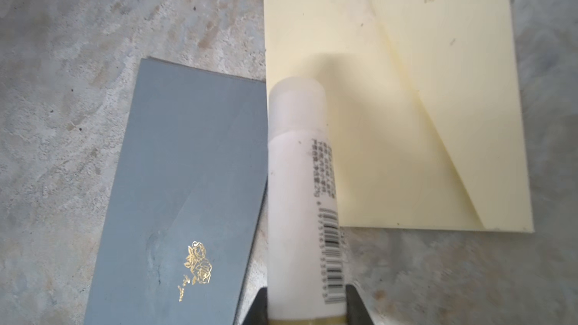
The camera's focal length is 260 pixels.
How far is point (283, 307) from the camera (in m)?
0.073
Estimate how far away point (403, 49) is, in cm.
11.7
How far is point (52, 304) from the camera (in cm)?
19.7
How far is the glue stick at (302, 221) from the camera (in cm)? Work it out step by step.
Physical size ≈ 2.3 cm
Opposite edges: (268, 222), (338, 221)
Apparent size = √((338 − 268)² + (222 − 221)²) = 70 px
Depth = focal length × physical size / apparent size = 260 × 2.3 / 70 = 8.5 cm
